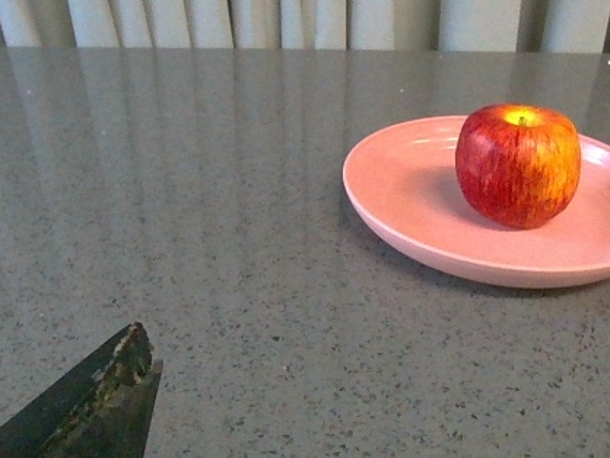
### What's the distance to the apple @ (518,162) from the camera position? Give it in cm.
Roughly 30.9 centimetres from the viewpoint.

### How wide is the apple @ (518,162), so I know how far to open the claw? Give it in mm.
The apple @ (518,162): about 68 millimetres.

